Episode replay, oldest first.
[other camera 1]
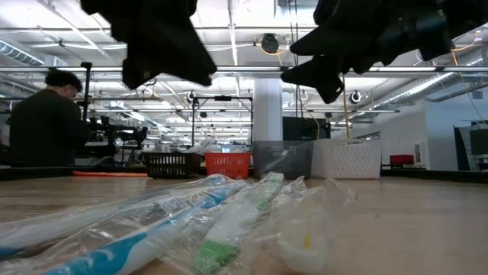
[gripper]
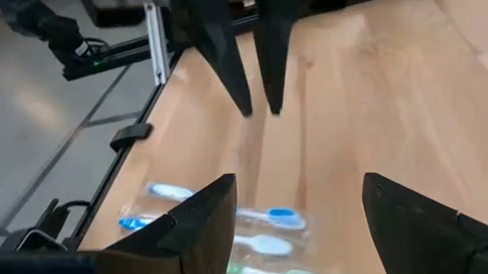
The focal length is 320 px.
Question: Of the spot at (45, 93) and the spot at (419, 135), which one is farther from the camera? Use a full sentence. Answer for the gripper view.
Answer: Looking at the spot at (419, 135) and the spot at (45, 93), the one further back is the spot at (45, 93).

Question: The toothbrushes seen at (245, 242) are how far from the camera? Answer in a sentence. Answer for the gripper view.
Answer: The camera's distance to the toothbrushes seen at (245, 242) comes out to 264 mm.

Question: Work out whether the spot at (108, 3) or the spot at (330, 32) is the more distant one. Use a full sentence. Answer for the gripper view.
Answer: When the spot at (108, 3) and the spot at (330, 32) are compared by camera distance, the farther is the spot at (330, 32).

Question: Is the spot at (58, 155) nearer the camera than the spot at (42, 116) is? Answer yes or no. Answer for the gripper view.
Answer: yes

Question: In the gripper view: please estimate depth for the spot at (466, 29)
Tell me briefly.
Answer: The spot at (466, 29) sits 356 mm from the camera.

